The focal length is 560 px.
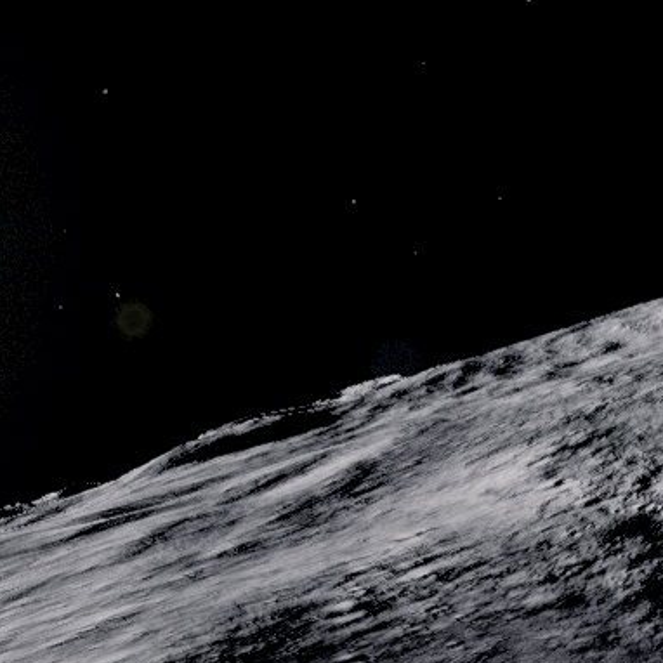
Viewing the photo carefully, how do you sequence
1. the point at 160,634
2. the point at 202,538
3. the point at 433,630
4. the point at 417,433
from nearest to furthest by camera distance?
the point at 433,630 → the point at 160,634 → the point at 202,538 → the point at 417,433

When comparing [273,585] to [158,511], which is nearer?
[273,585]

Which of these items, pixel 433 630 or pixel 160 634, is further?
pixel 160 634

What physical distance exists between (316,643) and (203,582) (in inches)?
478

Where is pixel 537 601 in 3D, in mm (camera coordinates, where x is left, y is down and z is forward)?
(-5800, 7988, 17223)

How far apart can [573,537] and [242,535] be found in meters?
24.0

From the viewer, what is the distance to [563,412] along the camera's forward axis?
52809 mm

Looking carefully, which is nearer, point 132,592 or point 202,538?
point 132,592

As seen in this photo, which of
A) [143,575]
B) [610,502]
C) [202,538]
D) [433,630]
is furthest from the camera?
[202,538]

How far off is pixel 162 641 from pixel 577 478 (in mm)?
22532

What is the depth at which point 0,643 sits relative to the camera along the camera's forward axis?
22.3 metres

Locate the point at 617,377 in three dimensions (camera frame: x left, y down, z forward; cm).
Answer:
(-2945, 529, 6448)

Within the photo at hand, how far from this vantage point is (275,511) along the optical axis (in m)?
45.9

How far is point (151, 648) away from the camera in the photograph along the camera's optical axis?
1832 cm

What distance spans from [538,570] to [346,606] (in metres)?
6.54

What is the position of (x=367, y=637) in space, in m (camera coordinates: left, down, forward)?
(-0.91, 9.13, 16.57)

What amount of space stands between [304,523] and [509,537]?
1826cm

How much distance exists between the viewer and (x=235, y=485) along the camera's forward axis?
73294 millimetres

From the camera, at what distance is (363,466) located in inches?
2171

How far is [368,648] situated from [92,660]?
32.2ft

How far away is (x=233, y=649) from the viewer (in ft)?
56.2

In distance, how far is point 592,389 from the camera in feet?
199

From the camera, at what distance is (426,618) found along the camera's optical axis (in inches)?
679
